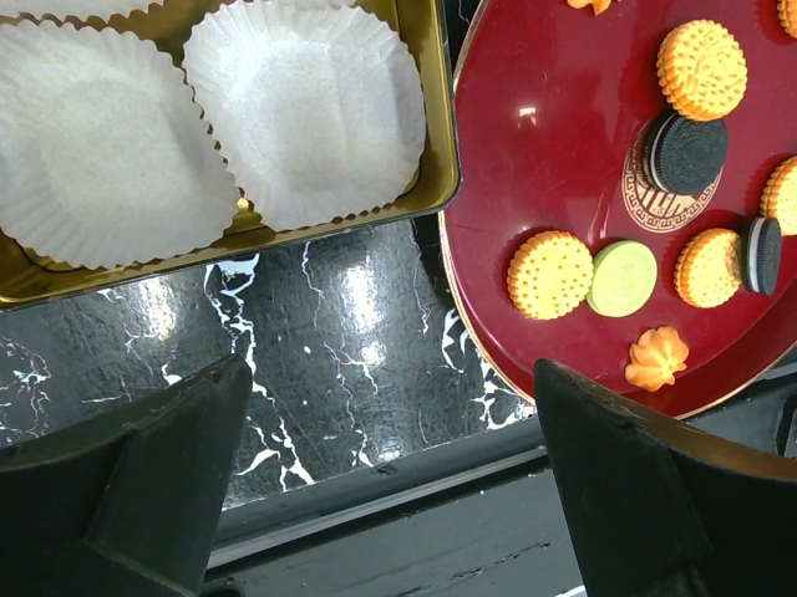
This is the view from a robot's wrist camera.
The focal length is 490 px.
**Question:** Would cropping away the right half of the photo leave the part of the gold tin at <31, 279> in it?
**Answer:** Yes.

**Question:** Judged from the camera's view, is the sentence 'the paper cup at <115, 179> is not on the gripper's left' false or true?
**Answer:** False.

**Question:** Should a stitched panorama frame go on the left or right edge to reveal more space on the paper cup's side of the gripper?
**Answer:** Left.

